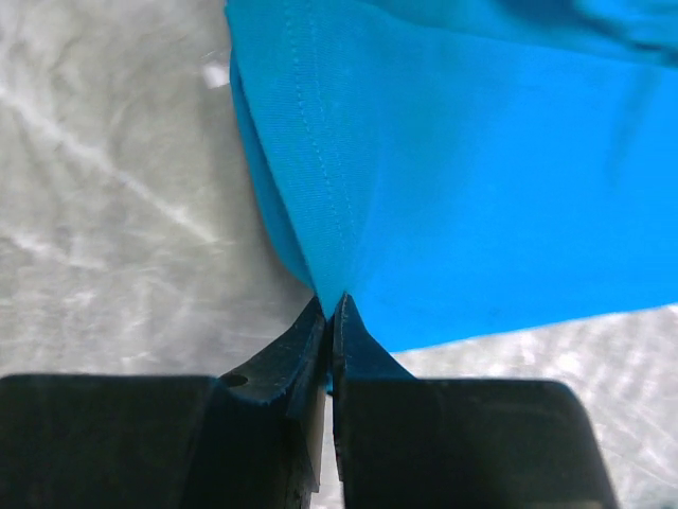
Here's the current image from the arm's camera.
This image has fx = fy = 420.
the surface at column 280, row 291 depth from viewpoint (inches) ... 6.6
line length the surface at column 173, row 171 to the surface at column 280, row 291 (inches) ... 2.4
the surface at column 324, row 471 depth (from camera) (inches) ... 2.5
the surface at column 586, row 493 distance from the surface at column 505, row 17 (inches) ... 6.8
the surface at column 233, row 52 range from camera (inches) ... 5.3
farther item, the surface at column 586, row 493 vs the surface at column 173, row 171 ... surface at column 173, row 171
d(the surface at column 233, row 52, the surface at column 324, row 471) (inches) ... 5.0
